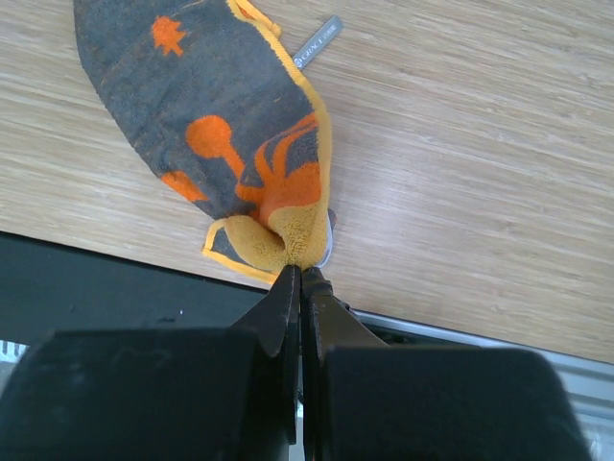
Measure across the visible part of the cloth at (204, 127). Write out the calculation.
Physical size ≈ 15.5 cm
Endpoints: (145, 162), (299, 72)
Size in pixels = √((299 - 145)² + (162 - 72)²) = 178 px
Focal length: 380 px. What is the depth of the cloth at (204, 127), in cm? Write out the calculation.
Distance = focal length × physical size / size in pixels = 380 × 15.5 / 178 = 33.1 cm
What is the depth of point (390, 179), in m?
0.34
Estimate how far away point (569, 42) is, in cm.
32.1
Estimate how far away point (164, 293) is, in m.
0.36
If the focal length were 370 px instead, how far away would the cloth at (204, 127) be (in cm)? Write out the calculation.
Distance = focal length × physical size / size in pixels = 370 × 15.5 / 178 = 32.2 cm
